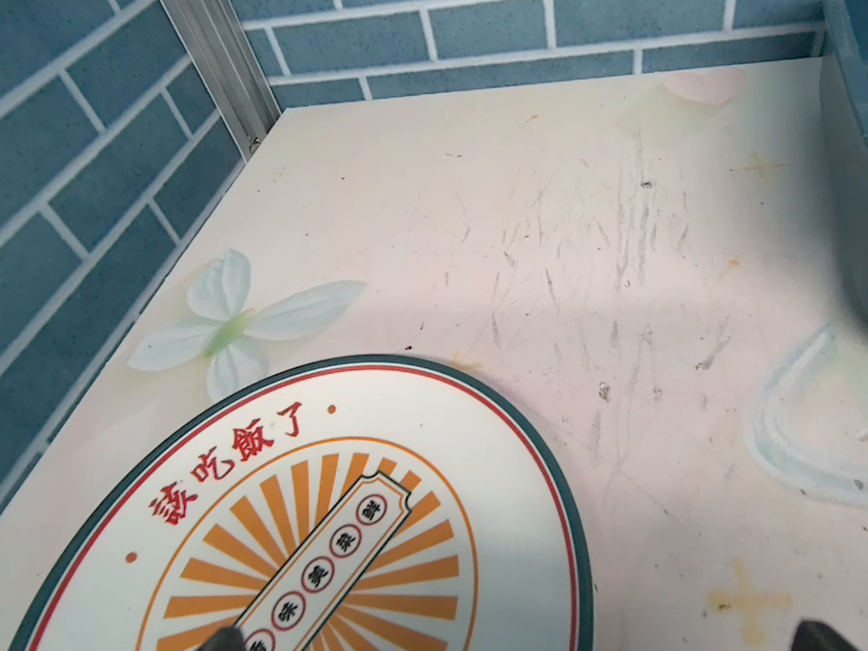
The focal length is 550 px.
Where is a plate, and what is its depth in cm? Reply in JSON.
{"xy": [354, 518], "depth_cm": 20.2}
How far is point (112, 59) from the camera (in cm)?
36.4
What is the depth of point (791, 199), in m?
0.28
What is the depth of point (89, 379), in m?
0.34
